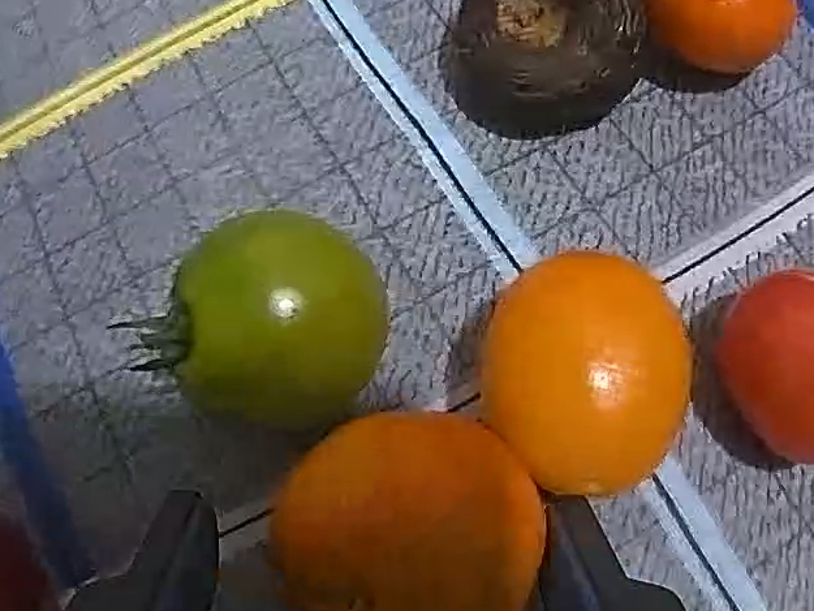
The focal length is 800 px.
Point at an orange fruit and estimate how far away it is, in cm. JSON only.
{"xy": [409, 524], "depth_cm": 10.1}
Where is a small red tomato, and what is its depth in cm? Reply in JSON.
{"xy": [808, 353], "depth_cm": 11.3}
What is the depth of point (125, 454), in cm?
14.6
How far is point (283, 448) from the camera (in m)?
0.14
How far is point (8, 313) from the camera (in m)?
0.16
